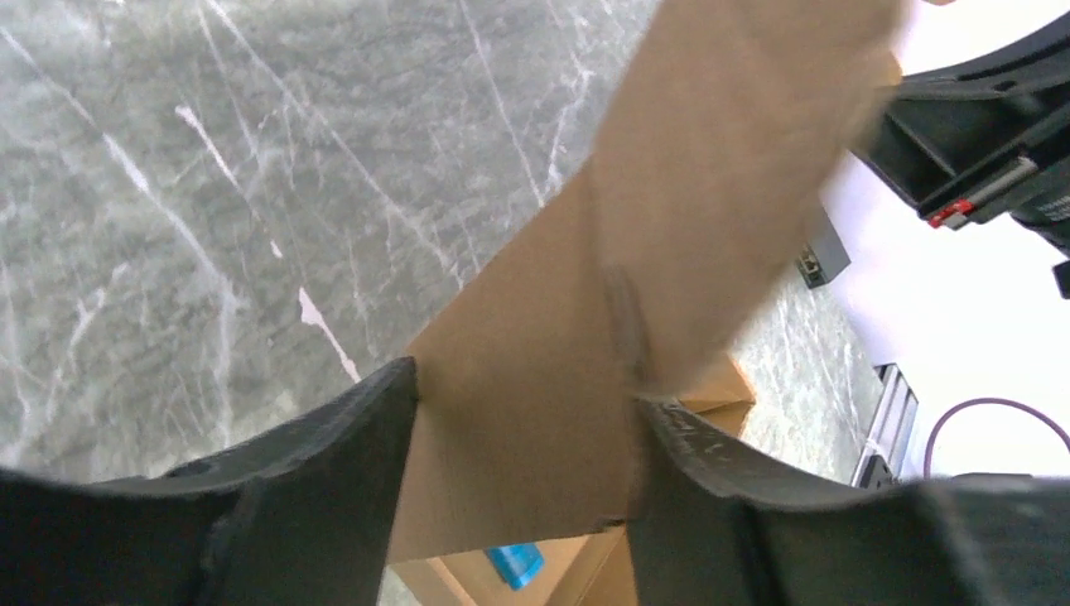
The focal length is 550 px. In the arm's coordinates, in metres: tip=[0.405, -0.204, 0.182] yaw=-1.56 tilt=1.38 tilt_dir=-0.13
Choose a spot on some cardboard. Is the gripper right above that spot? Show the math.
Cardboard: at (611, 299)
Where the gripper would land: (511, 370)
Error right in the picture ~ -0.009 m (measured parallel to the ground, though from here the point appears right of the landing spot)
Error up in the picture ~ 0.000 m
Picture right, in the arm's axes = (cos(yaw), sin(yaw)) = (cos(-1.56), sin(-1.56)) = (0.011, -1.000)
Picture up, in the arm's axes = (-sin(yaw), cos(yaw)) = (1.000, 0.011)
Move = error right * picture right + error up * picture up = -0.009 * (0.011, -1.000) + 0.000 * (1.000, 0.011) = (0.000, 0.009) m
New position = tip + move = (0.405, -0.204) + (0.000, 0.009) = (0.405, -0.195) m
Length of the move = sqrt(0.000**2 + 0.009**2) = 0.009 m
Lined up (within 0.02 m)? 0.009 < 0.02, so yes
